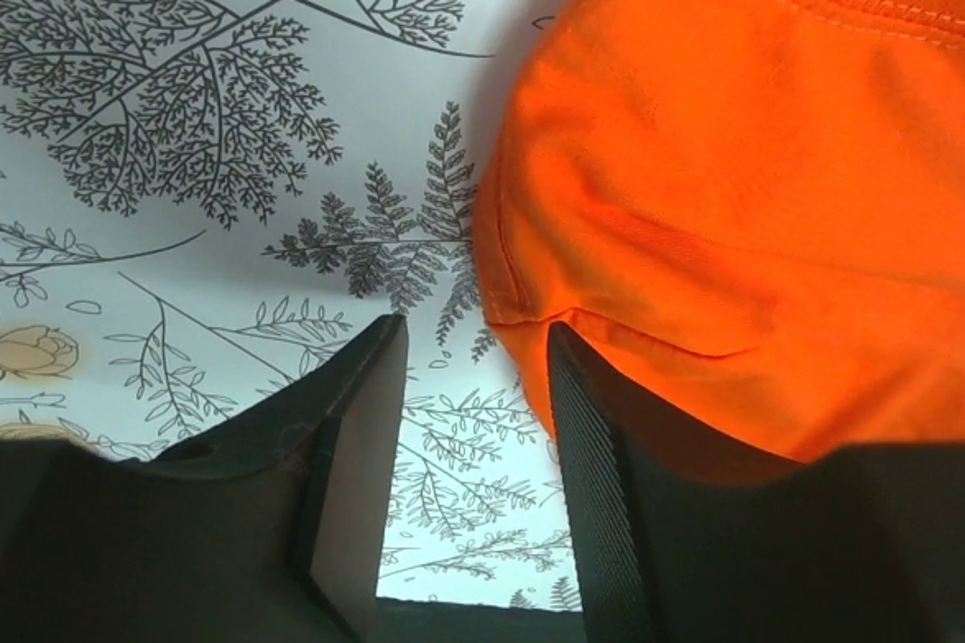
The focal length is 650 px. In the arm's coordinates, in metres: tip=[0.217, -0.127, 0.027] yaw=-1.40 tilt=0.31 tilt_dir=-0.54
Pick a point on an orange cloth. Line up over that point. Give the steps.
Orange cloth: at (750, 178)
Where the gripper would land: (459, 290)
Error right in the picture ~ 0.063 m
Error up in the picture ~ 0.034 m
Picture right, in the arm's axes = (cos(yaw), sin(yaw)) = (cos(-1.40), sin(-1.40)) = (0.170, -0.985)
Picture up, in the arm's axes = (-sin(yaw), cos(yaw)) = (0.985, 0.170)
Move = error right * picture right + error up * picture up = 0.063 * (0.170, -0.985) + 0.034 * (0.985, 0.170) = (0.044, -0.056) m
Target = tip + move = (0.217, -0.127) + (0.044, -0.056) = (0.261, -0.183) m
Length of the move = sqrt(0.044**2 + (-0.056)**2) = 0.071 m
Lined up before the move (within 0.02 m)? 0.071 >= 0.02, so no
